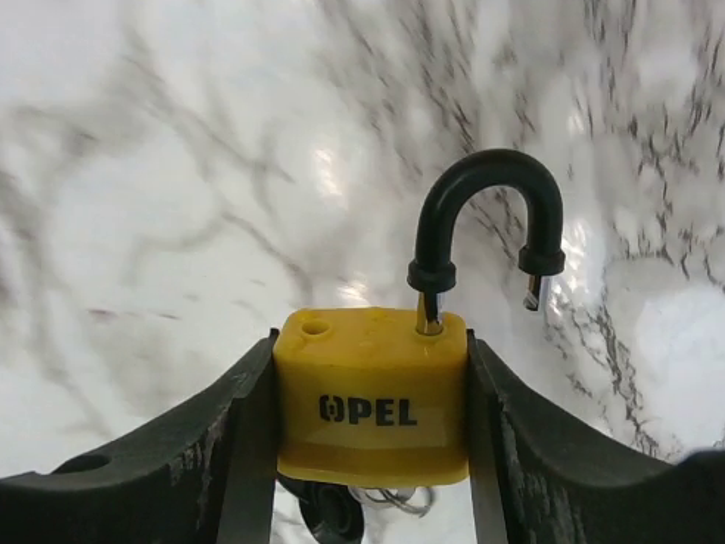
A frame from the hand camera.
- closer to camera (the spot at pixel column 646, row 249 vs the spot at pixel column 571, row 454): the spot at pixel column 571, row 454
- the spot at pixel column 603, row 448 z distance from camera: 7.7 centimetres
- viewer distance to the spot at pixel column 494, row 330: 20.3 centimetres
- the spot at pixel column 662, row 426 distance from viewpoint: 20.1 centimetres
